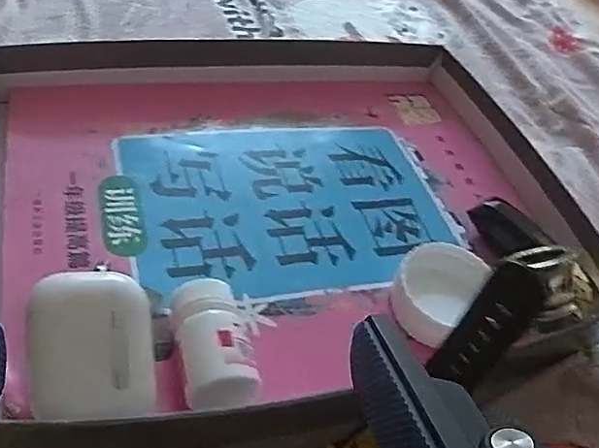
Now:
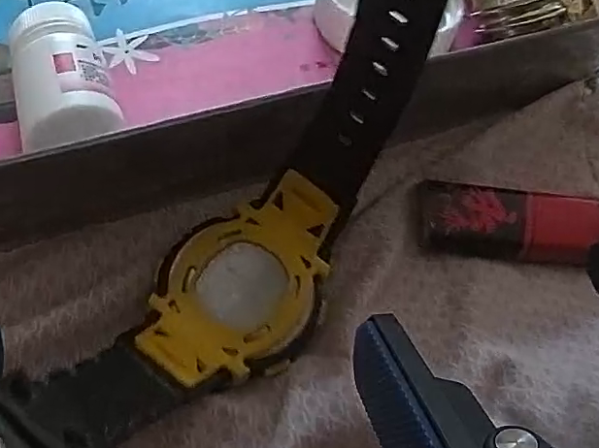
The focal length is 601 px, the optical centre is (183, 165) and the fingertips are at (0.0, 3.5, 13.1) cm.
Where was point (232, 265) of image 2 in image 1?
out of view
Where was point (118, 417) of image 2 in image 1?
out of view
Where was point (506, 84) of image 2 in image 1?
[521, 357]
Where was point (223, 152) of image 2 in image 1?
[326, 415]
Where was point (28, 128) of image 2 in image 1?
[195, 385]
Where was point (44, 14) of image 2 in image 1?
[205, 290]
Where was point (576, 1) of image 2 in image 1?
[587, 294]
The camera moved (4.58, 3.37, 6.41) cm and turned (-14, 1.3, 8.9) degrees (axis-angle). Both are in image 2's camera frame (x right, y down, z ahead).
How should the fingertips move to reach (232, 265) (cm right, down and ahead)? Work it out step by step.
Match in image 1: out of view, so can't triangulate
Depth by eye ~ 15.2 cm
Right of the camera = (x - centre x) * depth / focal length = (232 - 183) * 15.2 / 601 = 1.2 cm
Down from the camera = (y - centre y) * depth / focal length = (265 - 165) * 15.2 / 601 = 2.5 cm
Offset = (right, down, depth) - fingertips = (1.2, 2.5, 15.2) - (0.0, 3.5, 13.1) = (1.2, -1.0, 2.1) cm
Between the fingers? no
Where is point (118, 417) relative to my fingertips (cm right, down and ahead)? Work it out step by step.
Match in image 1: out of view, so can't triangulate
Depth by eye ~ 11.2 cm
Right of the camera ~ -1.3 cm
Down from the camera ~ 5.0 cm
Offset = (right, down, depth) - fingertips = (-1.3, 5.0, 11.2) - (0.0, 3.5, 13.1) = (-1.3, 1.5, -1.9) cm
Between the fingers? maybe
